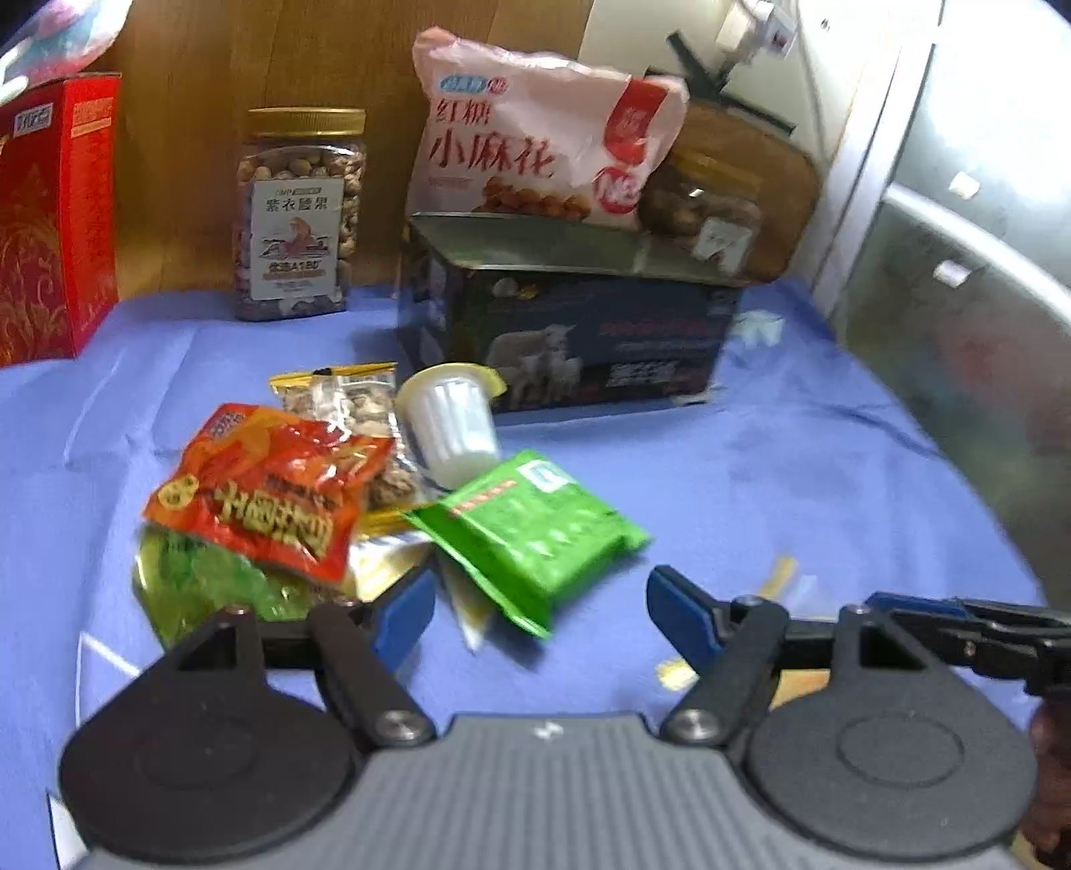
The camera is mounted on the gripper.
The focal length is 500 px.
If the orange-red packet at pixel column 268, row 489 and the nut jar were slid sideways until both sat on one line of sight from the camera, which would be hidden behind the other, the nut jar or the orange-red packet at pixel column 268, row 489?
The nut jar
If the orange-red packet at pixel column 268, row 489 should be pushed away from the white jelly cup, do the fingers go on its right or left side in the camera image?
Right
Suppose a caption reads 'the orange-red packet at pixel column 268, row 489 appears on the right side of the white jelly cup'. Is the caption in error?
Yes
With pixel rows counted downward from the top edge, which has the smaller row number, the nut jar or the orange-red packet at pixel column 268, row 489?
The nut jar
Suppose the image is mirrored across its horizontal midline. Is the nut jar then left or right of centre?
Left
To remove the nut jar from the shot by discarding one half, right or left, which half goes?
Left
